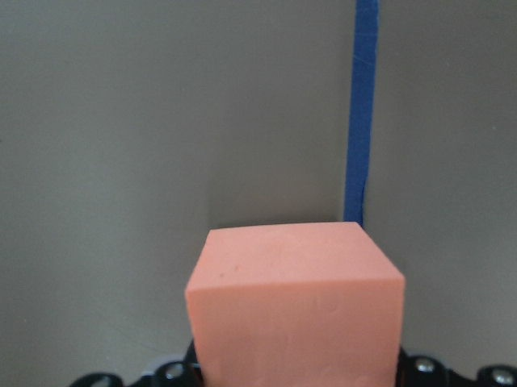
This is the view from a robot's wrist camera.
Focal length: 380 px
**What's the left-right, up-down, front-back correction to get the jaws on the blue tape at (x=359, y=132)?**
right 3.1 cm / up 8.4 cm / forward 1.1 cm

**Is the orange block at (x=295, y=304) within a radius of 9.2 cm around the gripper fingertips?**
yes

